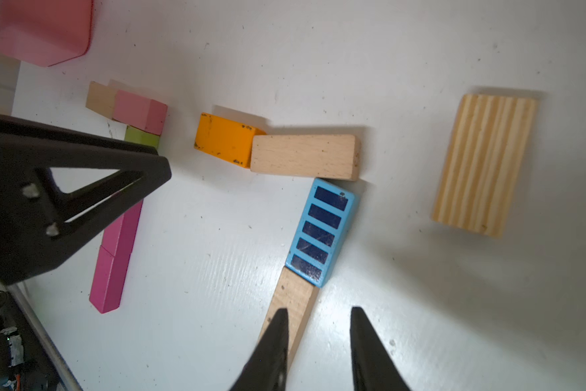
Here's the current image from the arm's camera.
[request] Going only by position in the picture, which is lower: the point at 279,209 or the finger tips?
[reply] The finger tips
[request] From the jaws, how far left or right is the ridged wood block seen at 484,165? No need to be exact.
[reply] Right by 8 centimeters
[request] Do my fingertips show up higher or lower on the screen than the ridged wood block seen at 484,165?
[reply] Lower
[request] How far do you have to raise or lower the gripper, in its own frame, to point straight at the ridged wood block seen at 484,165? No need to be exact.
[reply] Up by 5 centimeters
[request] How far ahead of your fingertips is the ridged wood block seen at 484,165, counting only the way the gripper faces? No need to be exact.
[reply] 4 centimeters
